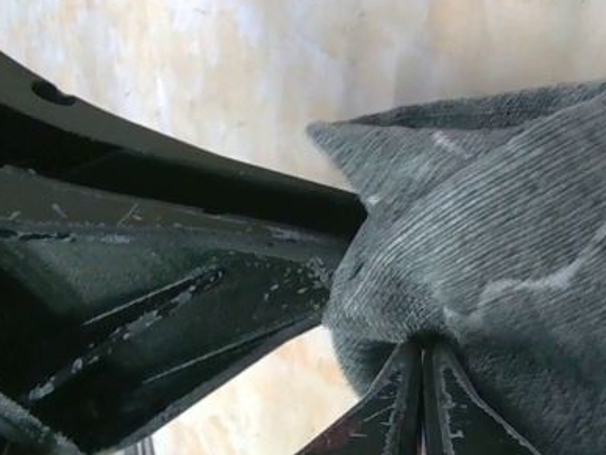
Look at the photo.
range the napkin at 530,249 to the spot at pixel 495,108: 0.044 m
true distance the spot at pixel 414,391 to the spot at pixel 602,155: 0.048 m
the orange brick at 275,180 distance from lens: not in the image
the spot at pixel 42,254 / the spot at pixel 524,311 distance: 0.097 m
